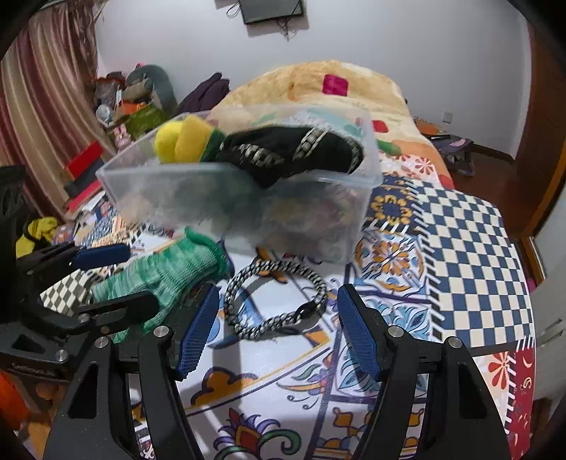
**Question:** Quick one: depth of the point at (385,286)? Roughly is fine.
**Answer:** 13 cm.

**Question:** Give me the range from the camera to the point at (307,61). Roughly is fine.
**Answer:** 112 cm.

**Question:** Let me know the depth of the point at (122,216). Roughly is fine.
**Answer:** 21 cm.

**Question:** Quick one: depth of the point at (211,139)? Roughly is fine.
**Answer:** 14 cm.

